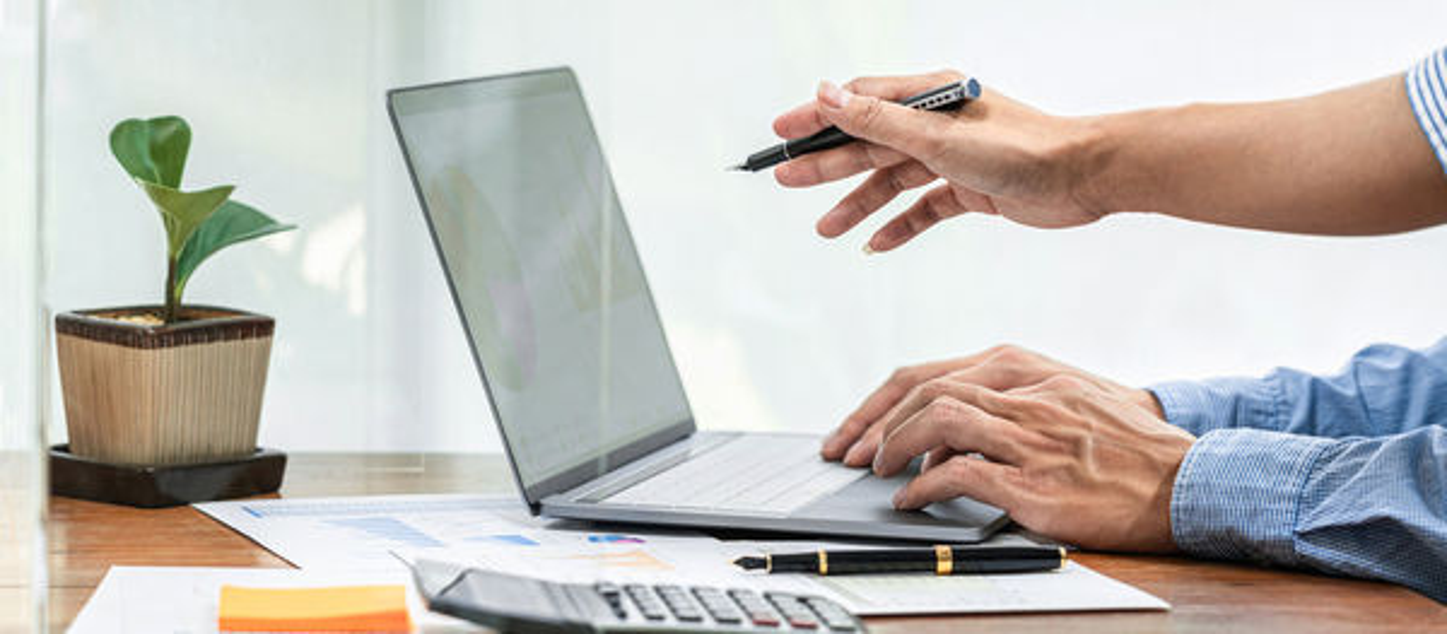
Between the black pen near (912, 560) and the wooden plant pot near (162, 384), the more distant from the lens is the wooden plant pot.
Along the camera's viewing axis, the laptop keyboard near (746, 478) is one hundred eight centimetres out.
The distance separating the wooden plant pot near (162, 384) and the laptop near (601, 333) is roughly twenty-two centimetres.
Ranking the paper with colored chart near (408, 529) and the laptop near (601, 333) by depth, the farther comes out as the laptop.
